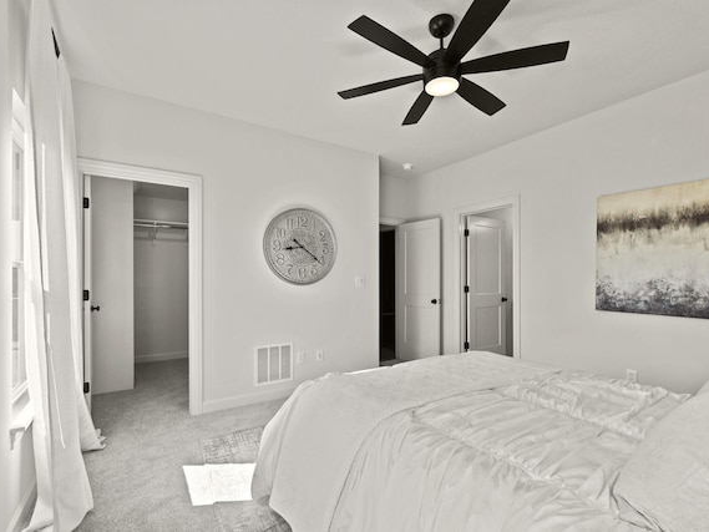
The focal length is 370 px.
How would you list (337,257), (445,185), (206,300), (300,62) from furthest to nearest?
(445,185)
(337,257)
(206,300)
(300,62)

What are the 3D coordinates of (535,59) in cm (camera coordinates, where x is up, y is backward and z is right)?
(106, -187, 93)

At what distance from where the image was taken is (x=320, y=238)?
158 inches

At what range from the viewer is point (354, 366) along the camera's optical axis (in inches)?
166

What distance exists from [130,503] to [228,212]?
7.61 ft

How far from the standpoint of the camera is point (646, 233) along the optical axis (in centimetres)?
290

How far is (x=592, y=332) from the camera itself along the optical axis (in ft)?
10.7

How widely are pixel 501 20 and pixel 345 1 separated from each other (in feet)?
2.95

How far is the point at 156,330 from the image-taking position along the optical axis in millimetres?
5321

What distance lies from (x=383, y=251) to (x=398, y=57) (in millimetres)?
4396

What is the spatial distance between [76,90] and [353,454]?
3.29 metres

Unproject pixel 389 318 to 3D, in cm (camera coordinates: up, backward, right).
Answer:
(-94, -657, 63)

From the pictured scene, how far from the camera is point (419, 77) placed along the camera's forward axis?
2.15m

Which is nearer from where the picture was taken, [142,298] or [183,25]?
[183,25]

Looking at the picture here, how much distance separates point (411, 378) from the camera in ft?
6.36

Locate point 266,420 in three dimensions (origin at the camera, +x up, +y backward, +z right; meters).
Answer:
(-1.31, -3.13, -0.74)

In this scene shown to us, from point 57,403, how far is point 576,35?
11.5ft

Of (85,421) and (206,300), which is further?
(206,300)

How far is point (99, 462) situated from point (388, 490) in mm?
2190

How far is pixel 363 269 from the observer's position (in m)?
4.33

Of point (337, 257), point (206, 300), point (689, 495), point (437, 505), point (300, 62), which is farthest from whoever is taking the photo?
point (337, 257)

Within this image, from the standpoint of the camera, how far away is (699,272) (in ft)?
8.57
